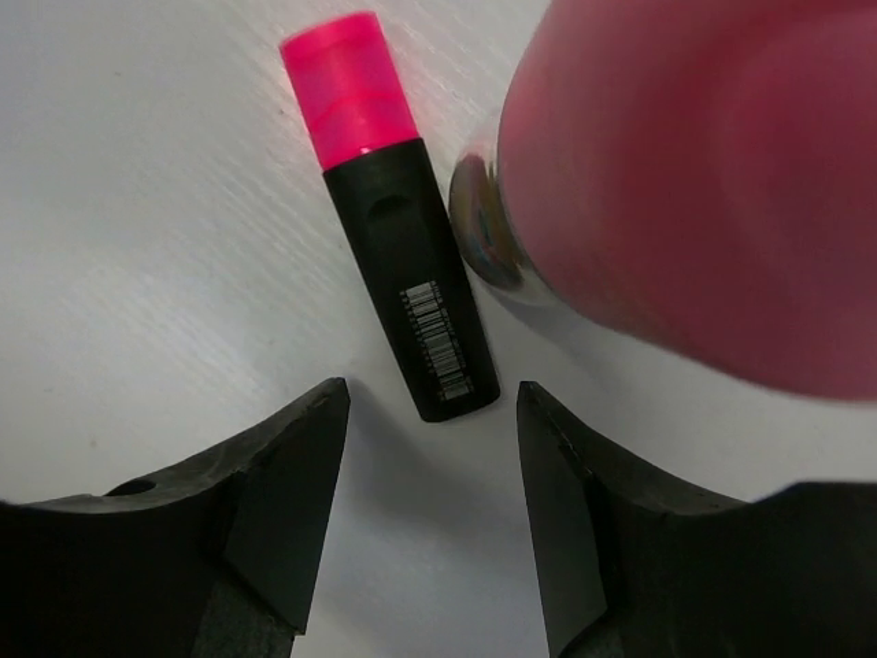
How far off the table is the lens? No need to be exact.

6 inches

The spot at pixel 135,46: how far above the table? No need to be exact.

0 inches

